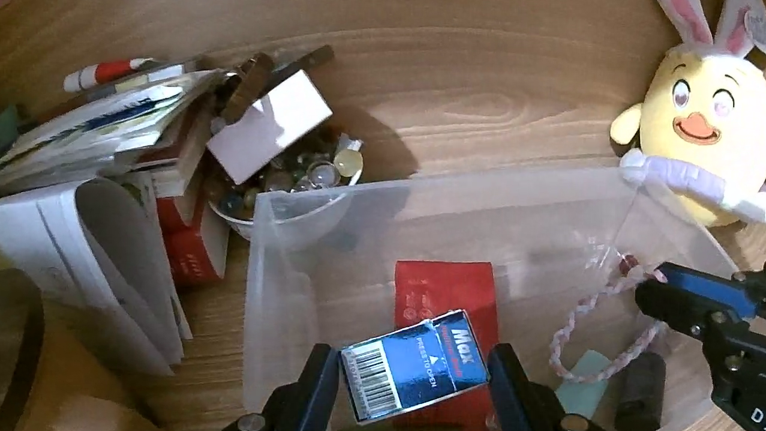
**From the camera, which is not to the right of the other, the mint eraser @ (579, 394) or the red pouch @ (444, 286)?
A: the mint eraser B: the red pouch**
B

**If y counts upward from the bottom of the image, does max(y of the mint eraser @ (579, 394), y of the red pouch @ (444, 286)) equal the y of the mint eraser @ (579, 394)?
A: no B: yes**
A

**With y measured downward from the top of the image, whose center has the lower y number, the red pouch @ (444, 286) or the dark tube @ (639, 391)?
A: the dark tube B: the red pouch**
B

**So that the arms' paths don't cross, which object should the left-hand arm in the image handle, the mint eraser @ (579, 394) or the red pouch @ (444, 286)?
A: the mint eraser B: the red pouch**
B

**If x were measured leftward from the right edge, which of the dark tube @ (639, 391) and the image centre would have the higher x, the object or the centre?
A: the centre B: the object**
A

